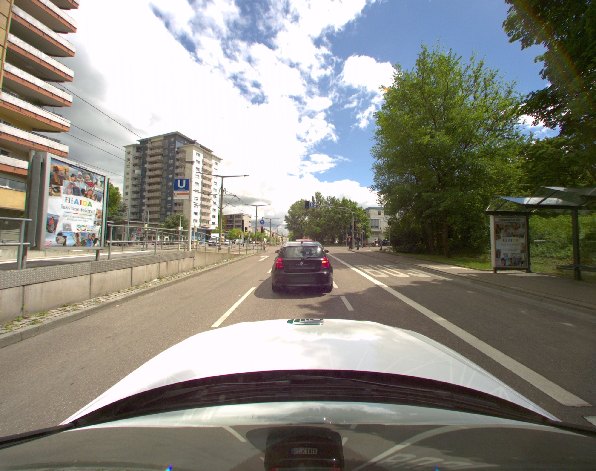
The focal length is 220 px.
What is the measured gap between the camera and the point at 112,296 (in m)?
5.40

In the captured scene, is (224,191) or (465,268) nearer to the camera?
(465,268)

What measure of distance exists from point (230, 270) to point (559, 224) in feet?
62.2

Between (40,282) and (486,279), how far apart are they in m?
11.1

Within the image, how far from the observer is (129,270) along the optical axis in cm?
625

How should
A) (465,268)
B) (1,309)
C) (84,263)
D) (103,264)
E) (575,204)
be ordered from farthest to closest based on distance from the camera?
(465,268) → (575,204) → (103,264) → (84,263) → (1,309)

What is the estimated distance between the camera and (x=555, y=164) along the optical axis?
2048cm

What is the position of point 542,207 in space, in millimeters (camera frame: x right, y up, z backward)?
(7819, 858, -7262)

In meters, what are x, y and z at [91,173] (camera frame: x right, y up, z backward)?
(-4.89, 1.38, -5.18)

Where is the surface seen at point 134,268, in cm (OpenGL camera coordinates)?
(-483, -99, -642)

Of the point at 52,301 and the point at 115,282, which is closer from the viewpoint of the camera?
the point at 52,301

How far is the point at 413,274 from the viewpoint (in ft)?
29.0

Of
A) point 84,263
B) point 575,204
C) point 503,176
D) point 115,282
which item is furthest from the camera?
point 503,176

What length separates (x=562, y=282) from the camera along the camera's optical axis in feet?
21.7

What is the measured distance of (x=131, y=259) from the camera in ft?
20.7

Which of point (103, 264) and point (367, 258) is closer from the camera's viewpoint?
point (103, 264)

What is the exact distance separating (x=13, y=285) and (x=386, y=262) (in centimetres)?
1400

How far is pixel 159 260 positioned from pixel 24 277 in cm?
360

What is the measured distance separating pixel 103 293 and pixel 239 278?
383 centimetres

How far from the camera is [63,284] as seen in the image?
14.9 feet

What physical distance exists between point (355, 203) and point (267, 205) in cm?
2325

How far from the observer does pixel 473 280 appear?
7.20 metres

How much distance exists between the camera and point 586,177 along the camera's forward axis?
2364 centimetres
